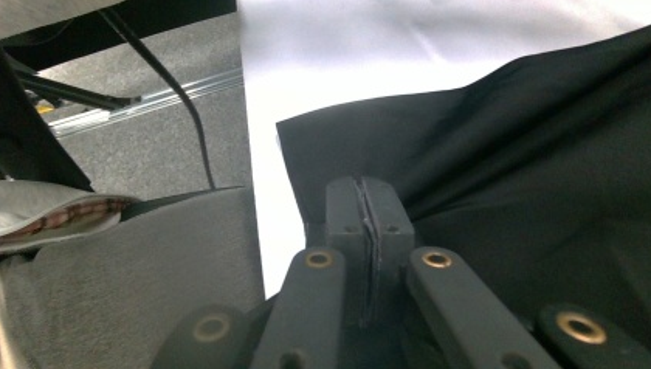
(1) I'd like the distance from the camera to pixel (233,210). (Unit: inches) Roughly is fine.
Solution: Depth: 11 inches.
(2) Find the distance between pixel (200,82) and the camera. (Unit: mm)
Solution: Roughly 1296 millimetres.
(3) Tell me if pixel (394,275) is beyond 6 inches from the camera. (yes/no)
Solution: No
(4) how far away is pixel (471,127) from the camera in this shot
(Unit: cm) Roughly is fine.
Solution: The camera is 16 centimetres from pixel (471,127).
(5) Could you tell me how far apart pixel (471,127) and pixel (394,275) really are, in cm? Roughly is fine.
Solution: Roughly 10 centimetres in a straight line.
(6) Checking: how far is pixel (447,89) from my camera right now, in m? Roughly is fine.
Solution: Pixel (447,89) sits about 0.18 metres away.
